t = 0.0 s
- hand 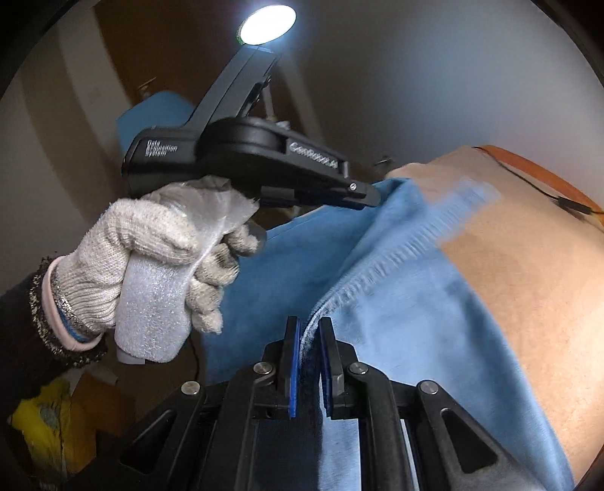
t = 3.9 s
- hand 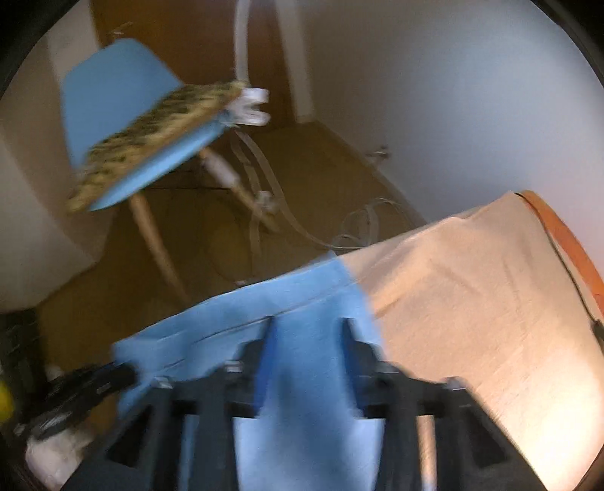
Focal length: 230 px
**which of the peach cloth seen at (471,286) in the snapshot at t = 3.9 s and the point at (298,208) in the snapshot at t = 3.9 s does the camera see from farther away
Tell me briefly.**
My answer is the point at (298,208) in the snapshot at t = 3.9 s.

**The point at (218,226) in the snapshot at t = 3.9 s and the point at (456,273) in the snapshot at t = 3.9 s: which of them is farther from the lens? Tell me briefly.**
The point at (218,226) in the snapshot at t = 3.9 s lies farther out.

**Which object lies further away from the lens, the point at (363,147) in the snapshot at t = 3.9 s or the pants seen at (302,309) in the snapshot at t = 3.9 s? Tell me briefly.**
The farther one is the point at (363,147) in the snapshot at t = 3.9 s.

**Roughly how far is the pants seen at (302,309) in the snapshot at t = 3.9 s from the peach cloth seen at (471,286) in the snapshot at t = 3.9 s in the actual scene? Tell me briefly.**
Estimated: 15.1 centimeters.

